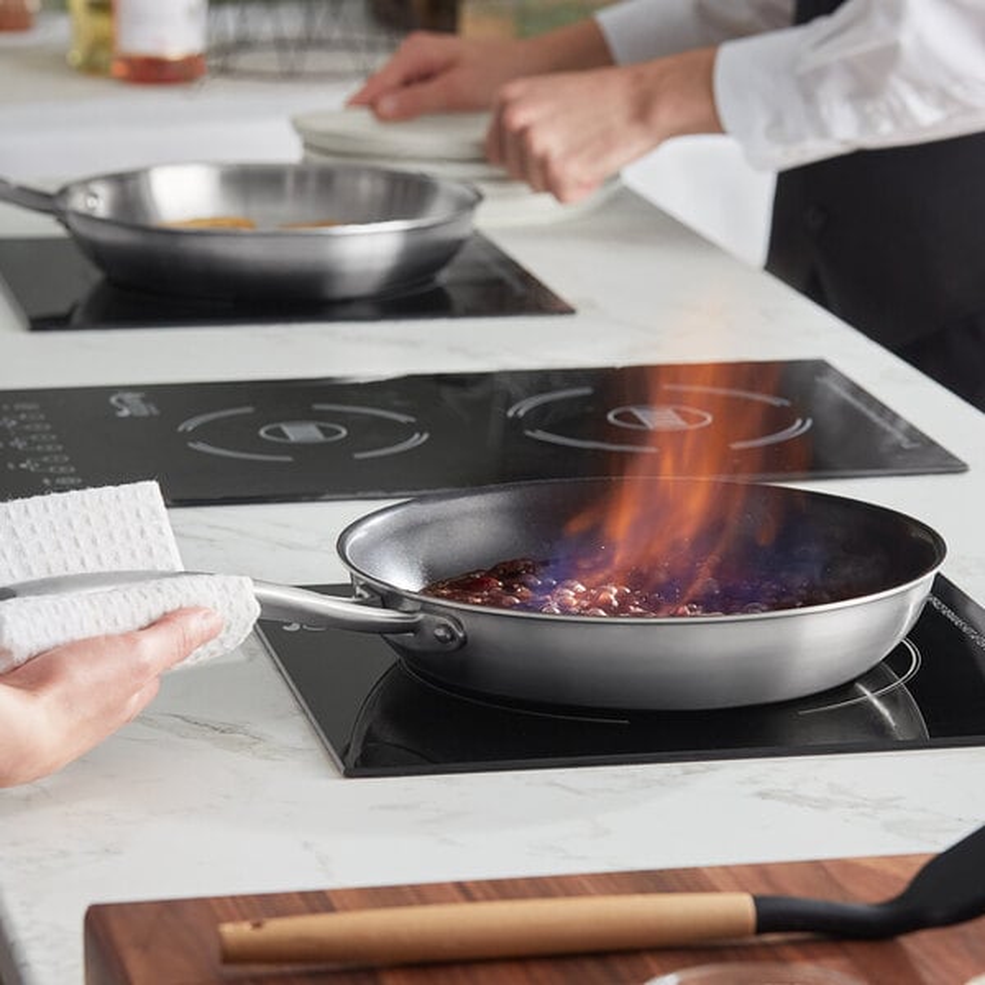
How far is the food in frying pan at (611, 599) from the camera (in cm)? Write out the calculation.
Endpoints: (452, 579), (834, 602)
Physical span ≈ 18.6 cm
Apparent span = √((834 - 452)² + (602 - 579)²) = 383 px
Focal length ≈ 4110 px
Distance = focal length · physical span / apparent span = 4110 · 18.6 / 383 = 199.6 cm
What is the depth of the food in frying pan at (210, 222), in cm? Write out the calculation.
Endpoints: (166, 222), (255, 224)
Physical span ≈ 6.2 cm
Apparent span = √((255 - 166)² + (224 - 222)²) = 89 px
Distance = focal length · physical span / apparent span = 4110 · 6.2 / 89 = 286.3 cm
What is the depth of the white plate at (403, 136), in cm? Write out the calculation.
Endpoints: (294, 129), (486, 136)
Physical span ≈ 15.4 cm
Apparent span = √((486 - 294)² + (136 - 129)²) = 192 px
Distance = focal length · physical span / apparent span = 4110 · 15.4 / 192 = 329.7 cm
